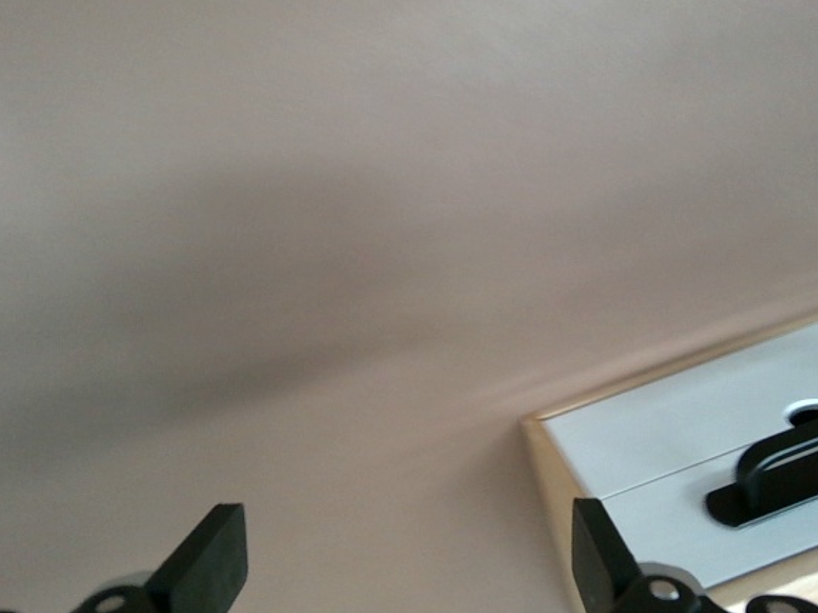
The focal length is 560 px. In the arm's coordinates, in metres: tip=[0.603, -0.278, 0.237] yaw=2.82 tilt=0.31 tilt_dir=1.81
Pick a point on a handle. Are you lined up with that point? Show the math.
Handle: pixel (815, 469)
Going straight down, the gripper lands at: (373, 278)
Error right in the picture: about 0.235 m
Error up in the picture: about -0.084 m
Picture right, in the arm's axes = (cos(yaw), sin(yaw)) = (cos(2.82), sin(2.82)) = (-0.949, 0.316)
Picture up, in the arm's axes = (-sin(yaw), cos(yaw)) = (-0.316, -0.949)
Move = error right * picture right + error up * picture up = 0.235 * (-0.949, 0.316) + (-0.084) * (-0.316, -0.949) = (-0.196, 0.154) m
Target = tip + move = (0.603, -0.278) + (-0.196, 0.154) = (0.407, -0.124) m
Length of the move = sqrt((-0.196)^2 + 0.154^2) = 0.249 m
Lined up (within 0.02 m)? 0.249 >= 0.02, so no
